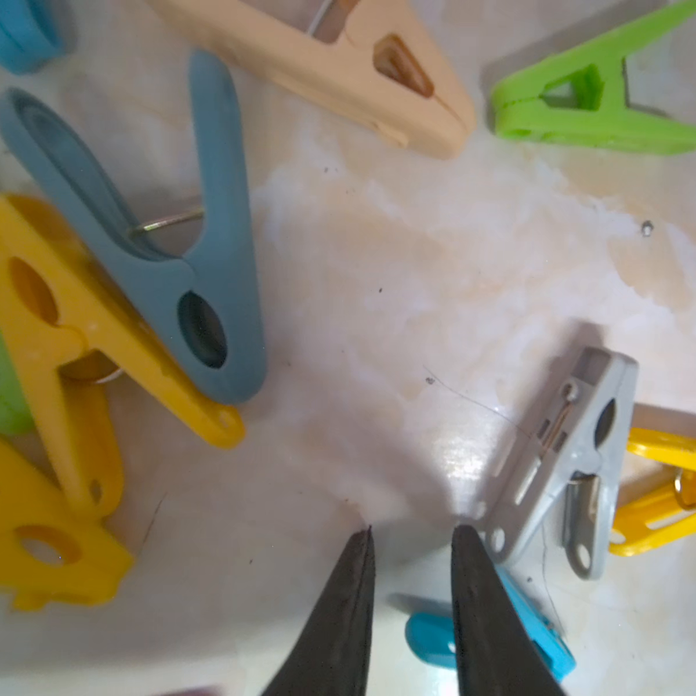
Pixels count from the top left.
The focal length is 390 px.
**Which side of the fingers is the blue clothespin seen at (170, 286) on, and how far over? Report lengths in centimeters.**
left: 4.0 centimeters

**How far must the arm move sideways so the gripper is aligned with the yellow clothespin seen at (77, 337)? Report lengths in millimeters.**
left: 55 millimeters

